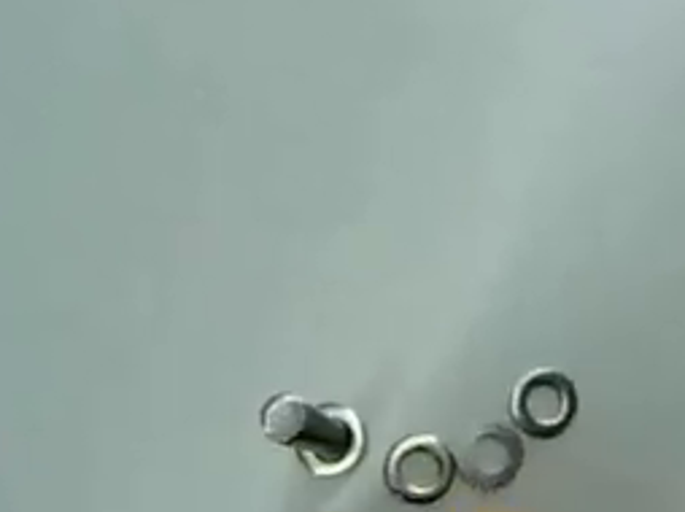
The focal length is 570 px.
**Jaw opening for the washer seen at [422, 445]?**
2.0cm

**What depth would a depth sensor at the camera report for the washer seen at [422, 445]?**
15.8cm

